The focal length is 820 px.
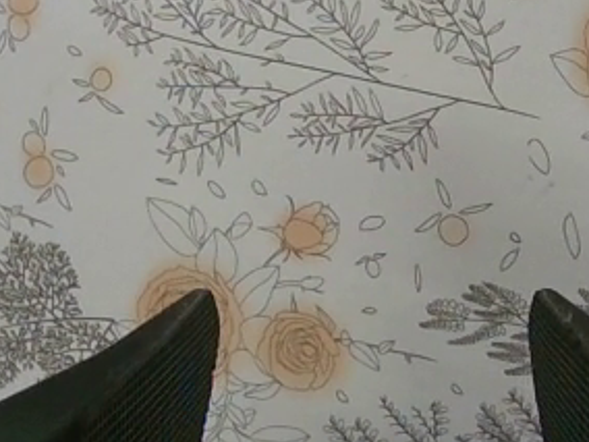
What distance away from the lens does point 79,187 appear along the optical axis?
0.29 metres

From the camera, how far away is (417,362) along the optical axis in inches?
9.83

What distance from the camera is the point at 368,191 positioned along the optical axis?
0.25 meters

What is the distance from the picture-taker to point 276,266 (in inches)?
10.47

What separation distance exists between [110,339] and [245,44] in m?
0.11

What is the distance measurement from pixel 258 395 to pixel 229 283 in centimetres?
3.8

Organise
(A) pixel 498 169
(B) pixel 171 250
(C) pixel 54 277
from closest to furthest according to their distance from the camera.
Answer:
(A) pixel 498 169, (B) pixel 171 250, (C) pixel 54 277

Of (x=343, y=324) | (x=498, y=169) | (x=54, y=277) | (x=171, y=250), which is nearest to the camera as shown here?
(x=498, y=169)

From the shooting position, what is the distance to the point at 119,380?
103 mm

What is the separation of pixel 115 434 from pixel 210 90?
0.19 meters

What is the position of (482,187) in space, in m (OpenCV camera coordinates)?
(0.056, -0.010, 0.237)

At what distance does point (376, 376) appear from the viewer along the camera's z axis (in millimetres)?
256

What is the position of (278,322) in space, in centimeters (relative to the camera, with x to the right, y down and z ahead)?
(-0.5, 3.3, 26.7)

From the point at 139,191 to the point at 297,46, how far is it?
7.5 centimetres

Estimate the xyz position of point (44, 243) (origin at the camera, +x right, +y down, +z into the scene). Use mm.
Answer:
(-88, 8, 301)

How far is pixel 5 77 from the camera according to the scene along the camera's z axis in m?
0.30

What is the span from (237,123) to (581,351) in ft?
0.57

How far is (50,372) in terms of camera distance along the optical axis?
0.30m

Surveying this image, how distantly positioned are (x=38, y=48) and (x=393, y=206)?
0.14 m

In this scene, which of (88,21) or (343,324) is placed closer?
(343,324)

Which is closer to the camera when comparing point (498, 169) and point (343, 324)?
point (498, 169)

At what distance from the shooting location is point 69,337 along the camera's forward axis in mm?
301

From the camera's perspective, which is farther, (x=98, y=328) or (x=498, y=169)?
(x=98, y=328)
